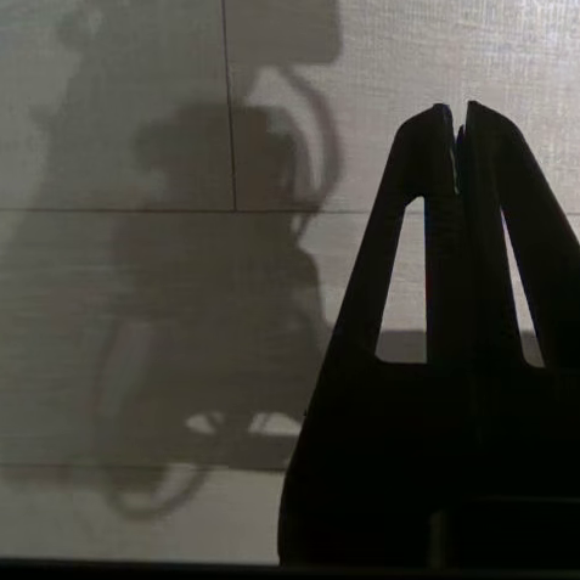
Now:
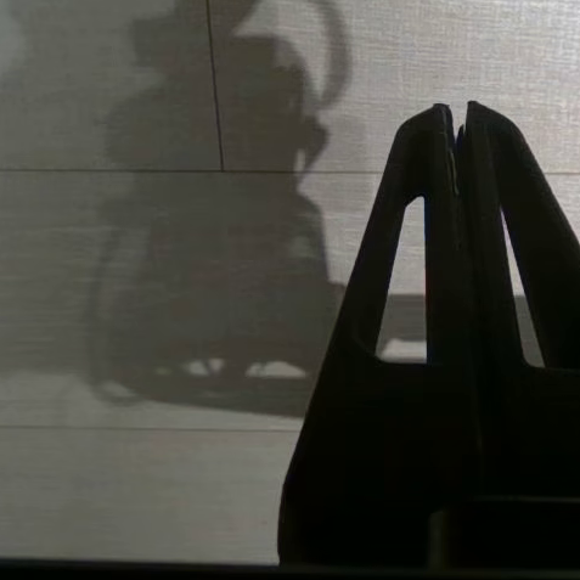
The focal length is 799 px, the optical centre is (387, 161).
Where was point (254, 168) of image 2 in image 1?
[265, 207]
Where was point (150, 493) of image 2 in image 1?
[154, 535]
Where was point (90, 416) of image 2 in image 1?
[100, 454]
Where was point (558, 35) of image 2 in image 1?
[544, 84]
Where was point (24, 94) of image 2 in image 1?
[56, 137]
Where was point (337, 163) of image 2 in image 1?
[342, 203]
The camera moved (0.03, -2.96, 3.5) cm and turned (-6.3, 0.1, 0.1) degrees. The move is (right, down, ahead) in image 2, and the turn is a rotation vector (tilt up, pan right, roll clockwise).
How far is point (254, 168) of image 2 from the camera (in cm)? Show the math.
In image 1: (265, 207)
Lens distortion: small
Without the rotation = (265, 207) rotated by (6.3, -0.1, -0.1) degrees = (264, 119)
Shift in y = 119 − 168 = -49 px
Pixels from centre = 119 − 161 = -42 px
Depth = (focal length × move down − pixels from centre × move ahead) ÷ shift = (799 × (-2.96) − (-42) × 3.5) ÷ (-49) = (-2365.04 − (-147)) ÷ (-49) = -2218.04 ÷ (-49) = 45.3 cm
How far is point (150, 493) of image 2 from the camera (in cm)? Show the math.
In image 1: (154, 535)
Lens distortion: small
Without the rotation = (154, 535) rotated by (6.3, -0.1, -0.1) degrees = (163, 433)
Shift in y = 433 − 493 = -60 px
Pixels from centre = 433 − 161 = 272 px
Depth = (focal length × move down − pixels from centre × move ahead) ÷ shift = (799 × (-2.96) − 272 × 3.5) ÷ (-60) = (-2365.04 − 952) ÷ (-60) = -3317.04 ÷ (-60) = 55.3 cm
